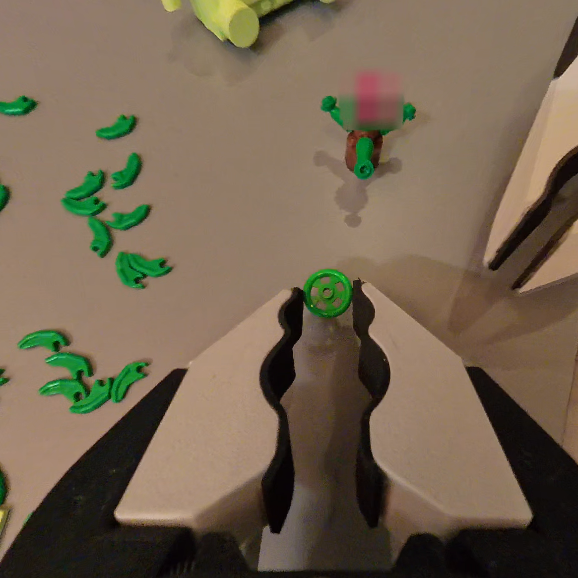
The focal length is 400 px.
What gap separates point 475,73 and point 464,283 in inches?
4.40

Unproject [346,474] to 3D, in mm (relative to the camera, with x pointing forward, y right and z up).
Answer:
(147, 23, -73)

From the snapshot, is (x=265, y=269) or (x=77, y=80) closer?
(x=265, y=269)

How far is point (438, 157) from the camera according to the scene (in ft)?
0.627

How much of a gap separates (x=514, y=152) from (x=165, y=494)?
20.4cm

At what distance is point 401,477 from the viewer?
2.56 inches

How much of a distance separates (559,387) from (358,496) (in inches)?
3.72

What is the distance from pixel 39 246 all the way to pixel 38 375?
5.7 centimetres

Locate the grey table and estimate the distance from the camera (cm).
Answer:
[443,10], 22.0 cm

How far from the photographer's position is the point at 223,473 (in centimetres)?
6.9

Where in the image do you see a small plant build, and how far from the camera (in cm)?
(363,152), 16.8 cm

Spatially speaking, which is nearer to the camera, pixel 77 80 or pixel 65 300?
pixel 65 300

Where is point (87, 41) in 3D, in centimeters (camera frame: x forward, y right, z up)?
(22.7, -9.9, 12.1)

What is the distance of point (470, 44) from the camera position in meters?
0.211

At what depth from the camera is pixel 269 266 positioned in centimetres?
17.9

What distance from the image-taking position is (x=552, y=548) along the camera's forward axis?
52 millimetres

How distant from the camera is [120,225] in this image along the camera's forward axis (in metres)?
0.187

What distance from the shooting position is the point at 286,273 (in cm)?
17.7
